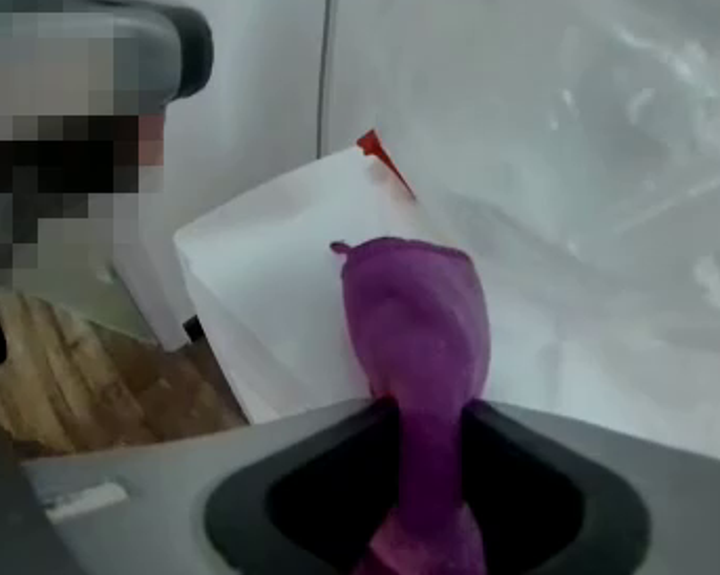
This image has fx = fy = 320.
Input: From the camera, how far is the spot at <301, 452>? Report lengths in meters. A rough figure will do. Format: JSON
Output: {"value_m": 0.07}
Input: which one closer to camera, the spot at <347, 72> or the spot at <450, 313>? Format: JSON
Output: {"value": "spot at <450, 313>"}
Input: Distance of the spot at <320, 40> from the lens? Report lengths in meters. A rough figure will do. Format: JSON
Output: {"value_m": 0.35}
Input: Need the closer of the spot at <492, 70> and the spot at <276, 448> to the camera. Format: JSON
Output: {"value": "spot at <276, 448>"}
